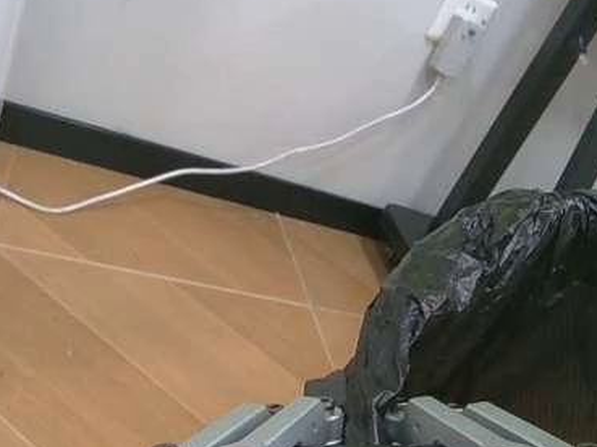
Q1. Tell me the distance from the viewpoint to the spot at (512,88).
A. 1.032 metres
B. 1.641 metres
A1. A.

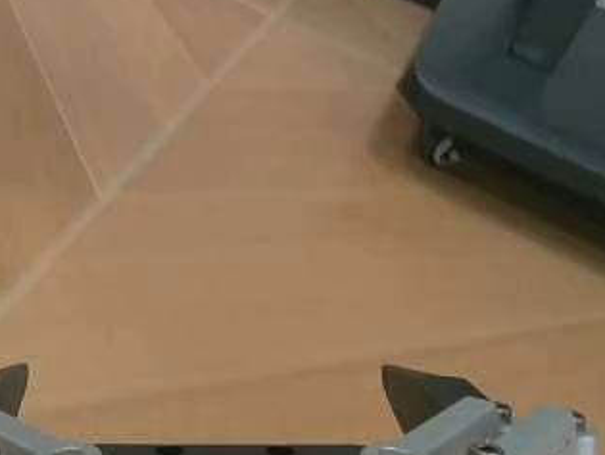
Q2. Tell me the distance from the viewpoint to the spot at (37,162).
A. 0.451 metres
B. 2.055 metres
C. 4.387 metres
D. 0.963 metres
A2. A.

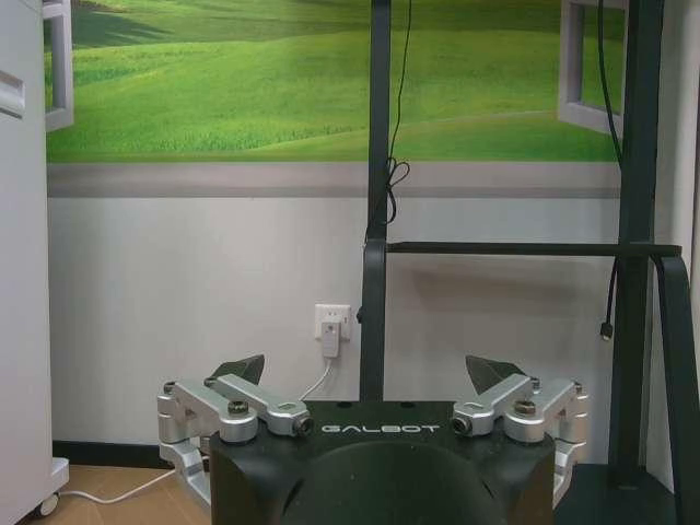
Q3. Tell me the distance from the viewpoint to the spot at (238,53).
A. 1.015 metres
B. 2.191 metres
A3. A.

